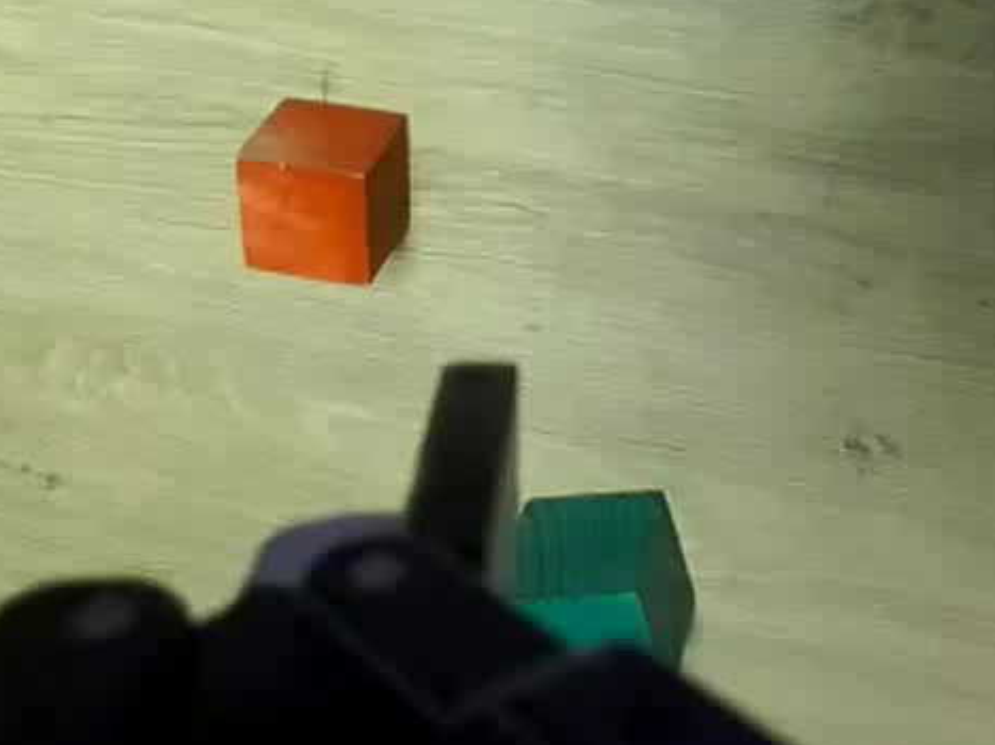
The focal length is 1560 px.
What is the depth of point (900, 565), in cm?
52.9
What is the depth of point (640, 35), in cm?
43.9
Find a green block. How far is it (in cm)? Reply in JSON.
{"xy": [586, 565], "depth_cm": 51.2}
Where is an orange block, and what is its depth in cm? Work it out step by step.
Pixel: (331, 150)
Edge pixels: (312, 278), (334, 105)
Apparent size = sqrt((334 - 312)**2 + (278 - 105)**2) = 174 px
Real size ~ 5.2 cm
Distance from the camera = focal length * real size / apparent size = 1560 * 5.2 / 174 = 46.6 cm
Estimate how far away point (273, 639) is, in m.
0.114
